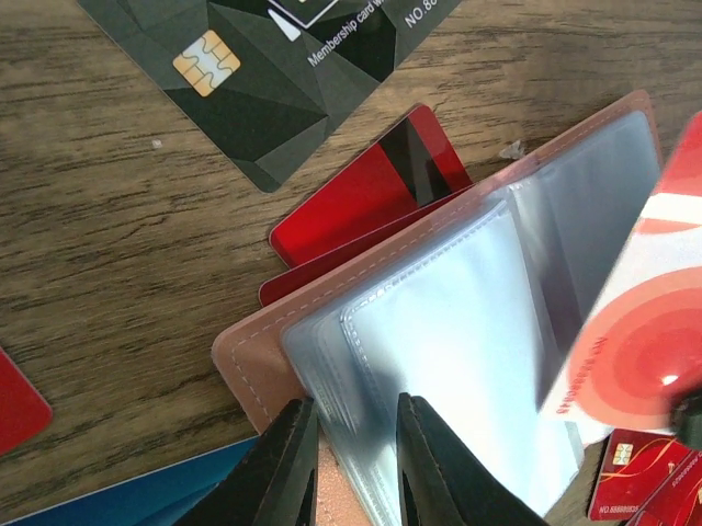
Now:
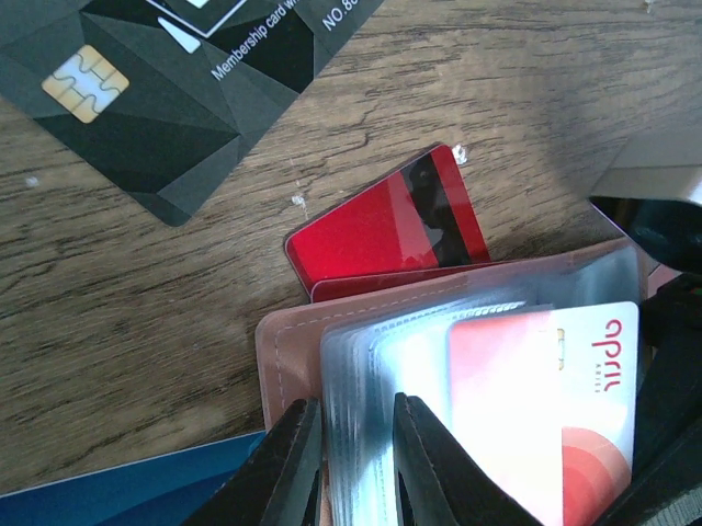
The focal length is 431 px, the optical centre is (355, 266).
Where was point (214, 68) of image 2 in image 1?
[310, 55]
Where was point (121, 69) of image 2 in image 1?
[235, 52]
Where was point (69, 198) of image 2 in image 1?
[184, 160]
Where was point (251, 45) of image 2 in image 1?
[343, 37]
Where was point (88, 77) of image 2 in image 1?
[208, 57]
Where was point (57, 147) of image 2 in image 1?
[179, 115]
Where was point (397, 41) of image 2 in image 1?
[469, 40]
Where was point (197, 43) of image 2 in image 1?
[298, 33]
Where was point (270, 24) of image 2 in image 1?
[360, 19]
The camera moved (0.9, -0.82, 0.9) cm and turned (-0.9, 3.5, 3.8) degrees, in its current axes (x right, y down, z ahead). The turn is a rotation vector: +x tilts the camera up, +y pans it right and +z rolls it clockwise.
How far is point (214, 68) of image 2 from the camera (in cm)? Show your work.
Match in image 1: (310, 55)
Lens distortion: small
Corrected for the turn = (310, 55) rotated by (0.9, -3.5, -3.8) degrees = (268, 49)
Disparity in x = 268 − 214 = 54 px
Pixels from centre = 268 − 355 = -87 px
Depth = (focal length × move right − pixels from centre × move ahead) ÷ disparity = (431 × 0.9 − (-87) × 0.9) ÷ 54 = (387.9 − (-78.3)) ÷ 54 = 466.2 ÷ 54 = 8.6 cm
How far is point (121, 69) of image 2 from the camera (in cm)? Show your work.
Match in image 1: (235, 52)
Lens distortion: small
Corrected for the turn = (235, 52) rotated by (0.9, -3.5, -3.8) degrees = (190, 49)
Disparity in x = 190 − 121 = 69 px
Pixels from centre = 190 − 355 = -165 px
Depth = (focal length × move right − pixels from centre × move ahead) ÷ disparity = (431 × 0.9 − (-165) × 0.9) ÷ 69 = (387.9 − (-148.5)) ÷ 69 = 536.4 ÷ 69 = 7.8 cm
